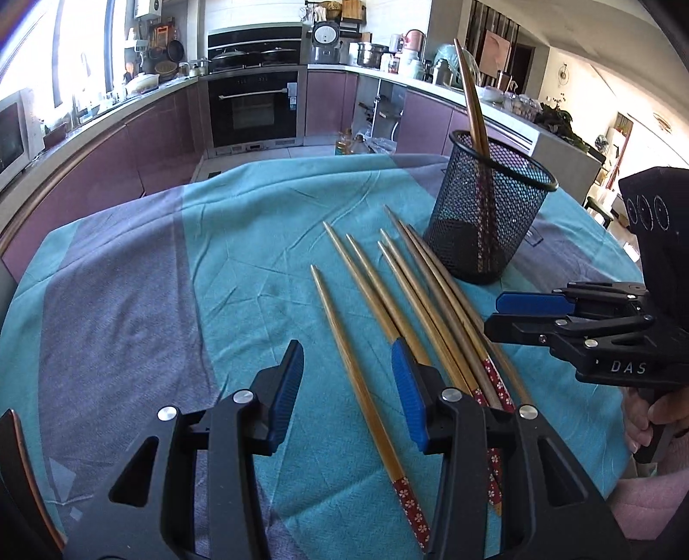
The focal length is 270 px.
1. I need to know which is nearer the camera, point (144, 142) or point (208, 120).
Point (144, 142).
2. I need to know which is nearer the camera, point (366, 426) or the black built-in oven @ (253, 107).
Point (366, 426).
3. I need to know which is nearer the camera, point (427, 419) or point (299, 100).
Point (427, 419).
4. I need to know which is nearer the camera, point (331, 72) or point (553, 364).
Point (553, 364).
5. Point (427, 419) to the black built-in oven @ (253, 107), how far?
2.54 m.
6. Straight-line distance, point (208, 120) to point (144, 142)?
1.34 m.
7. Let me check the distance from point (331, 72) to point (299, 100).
0.39 m.
